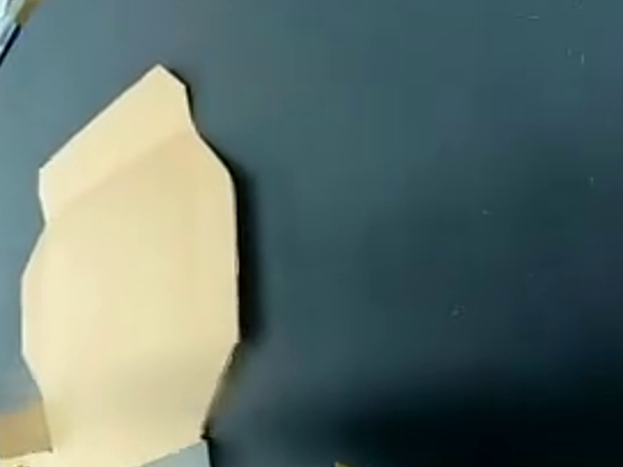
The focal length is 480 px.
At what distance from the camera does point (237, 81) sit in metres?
0.201

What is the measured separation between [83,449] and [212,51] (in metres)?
0.248

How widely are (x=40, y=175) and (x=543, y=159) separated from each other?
345 millimetres

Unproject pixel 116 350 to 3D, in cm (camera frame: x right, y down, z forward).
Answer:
(-10.5, 6.3, 24.1)

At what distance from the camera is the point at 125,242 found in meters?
0.247

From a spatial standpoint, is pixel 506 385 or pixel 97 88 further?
pixel 97 88

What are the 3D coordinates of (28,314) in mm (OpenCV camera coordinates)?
(-223, 60, 333)

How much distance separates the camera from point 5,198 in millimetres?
426

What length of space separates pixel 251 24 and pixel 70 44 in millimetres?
237

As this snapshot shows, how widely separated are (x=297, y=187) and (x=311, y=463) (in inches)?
3.77

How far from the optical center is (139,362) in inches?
8.81

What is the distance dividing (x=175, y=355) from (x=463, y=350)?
12.9 cm

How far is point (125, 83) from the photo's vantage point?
0.888 ft

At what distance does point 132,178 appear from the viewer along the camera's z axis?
25.1 cm

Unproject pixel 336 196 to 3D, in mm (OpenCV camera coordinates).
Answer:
(9, -12, 162)

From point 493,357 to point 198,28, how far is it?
198mm

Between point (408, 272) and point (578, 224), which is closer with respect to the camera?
point (578, 224)

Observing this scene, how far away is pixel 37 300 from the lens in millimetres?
323

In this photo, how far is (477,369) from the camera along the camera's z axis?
123 millimetres

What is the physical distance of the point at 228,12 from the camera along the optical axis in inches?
8.30

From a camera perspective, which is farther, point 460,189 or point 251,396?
point 251,396

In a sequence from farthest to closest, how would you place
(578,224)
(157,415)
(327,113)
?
(157,415), (327,113), (578,224)

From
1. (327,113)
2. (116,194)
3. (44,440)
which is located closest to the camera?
(327,113)
